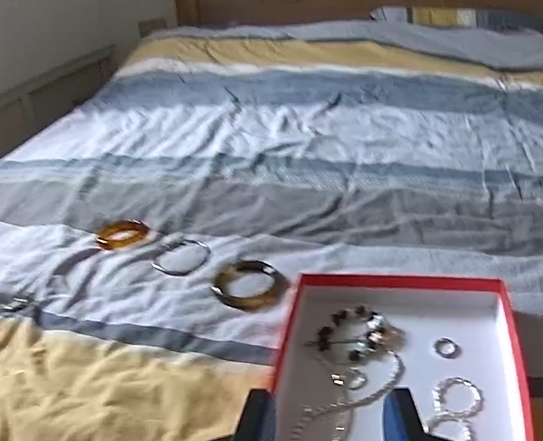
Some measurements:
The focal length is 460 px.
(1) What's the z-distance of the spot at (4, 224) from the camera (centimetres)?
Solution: 72 centimetres
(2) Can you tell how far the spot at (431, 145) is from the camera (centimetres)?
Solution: 81 centimetres
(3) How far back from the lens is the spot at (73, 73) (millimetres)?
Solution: 2007 millimetres
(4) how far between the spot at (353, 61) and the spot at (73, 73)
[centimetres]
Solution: 139 centimetres
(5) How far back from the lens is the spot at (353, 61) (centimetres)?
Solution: 139 centimetres
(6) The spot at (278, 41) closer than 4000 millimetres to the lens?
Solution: yes
